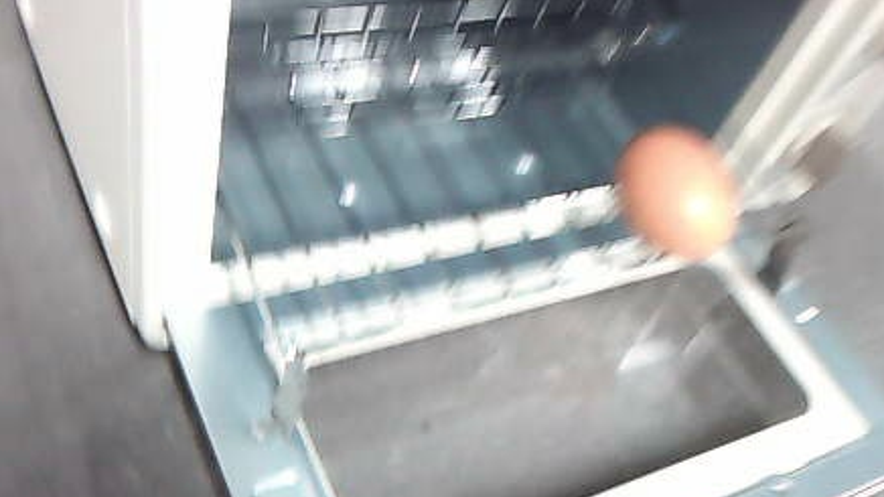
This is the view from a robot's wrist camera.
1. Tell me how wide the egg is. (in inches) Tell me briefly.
Maybe 2.4 inches.
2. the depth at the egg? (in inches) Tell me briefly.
The egg sits about 15.8 inches away.
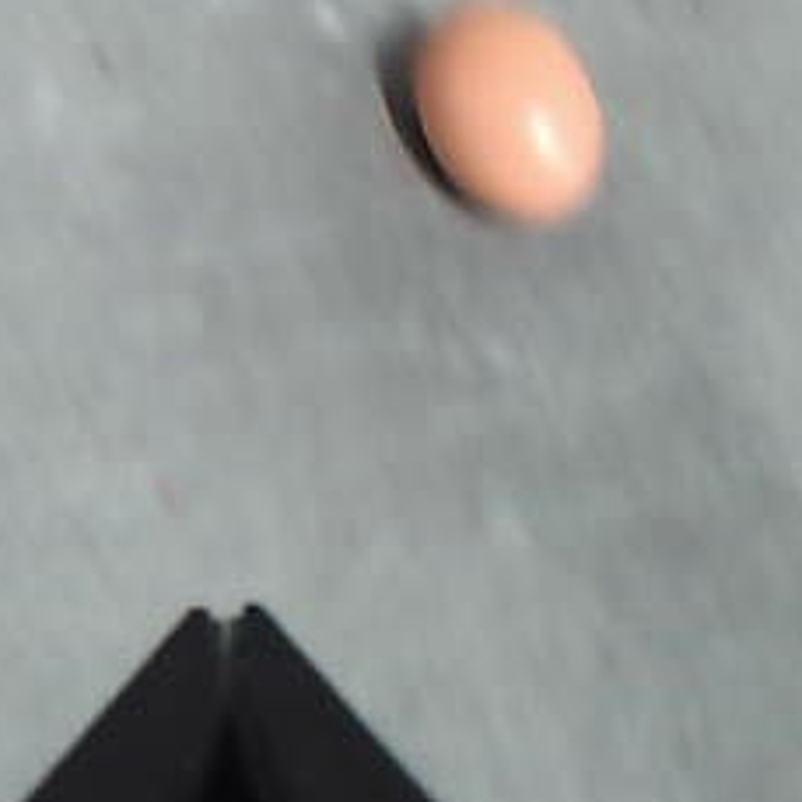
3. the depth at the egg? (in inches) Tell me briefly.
The egg sits about 16.2 inches away.
